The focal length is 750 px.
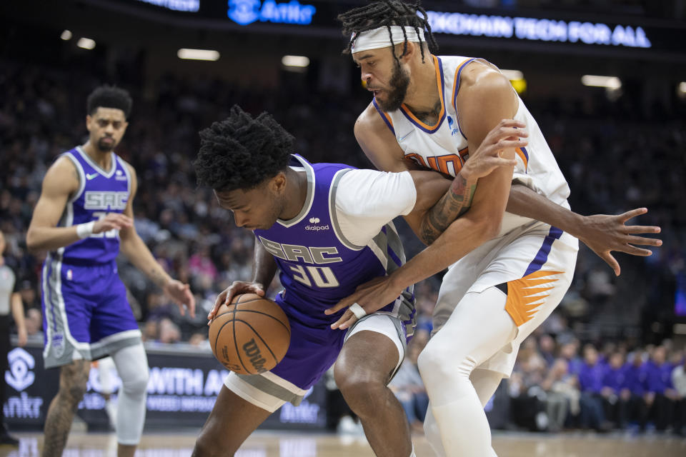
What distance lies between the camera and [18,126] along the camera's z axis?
1317 cm

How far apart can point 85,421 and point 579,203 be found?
13680 mm

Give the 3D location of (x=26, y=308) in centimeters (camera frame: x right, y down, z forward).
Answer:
(-358, 90, 842)

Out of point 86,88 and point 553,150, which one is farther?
point 553,150

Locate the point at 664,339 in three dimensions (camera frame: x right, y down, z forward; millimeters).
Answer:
(6615, 2283, 15328)

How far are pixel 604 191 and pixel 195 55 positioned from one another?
442 inches

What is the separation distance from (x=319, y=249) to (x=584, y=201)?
16.3 metres

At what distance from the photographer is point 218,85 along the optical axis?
1884 cm

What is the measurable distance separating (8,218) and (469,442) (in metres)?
9.21

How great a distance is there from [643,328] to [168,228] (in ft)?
33.1

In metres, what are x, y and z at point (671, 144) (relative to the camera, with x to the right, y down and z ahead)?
(8.91, -2.28, 20.23)

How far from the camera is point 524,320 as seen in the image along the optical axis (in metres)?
3.12

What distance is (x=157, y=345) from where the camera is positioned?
8328 millimetres

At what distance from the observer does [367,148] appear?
11.9 ft

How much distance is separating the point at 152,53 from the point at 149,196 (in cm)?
765

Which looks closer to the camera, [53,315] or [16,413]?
[53,315]

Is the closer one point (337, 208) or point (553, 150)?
point (337, 208)

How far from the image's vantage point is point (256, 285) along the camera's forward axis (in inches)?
137

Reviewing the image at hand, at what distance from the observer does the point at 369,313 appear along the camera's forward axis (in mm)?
3158

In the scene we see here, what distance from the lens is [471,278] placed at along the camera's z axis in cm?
352

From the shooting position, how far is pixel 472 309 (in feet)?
9.90

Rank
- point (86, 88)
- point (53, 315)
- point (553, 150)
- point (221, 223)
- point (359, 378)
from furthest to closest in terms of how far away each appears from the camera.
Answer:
point (553, 150), point (86, 88), point (221, 223), point (53, 315), point (359, 378)

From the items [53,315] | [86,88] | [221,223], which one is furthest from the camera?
[86,88]
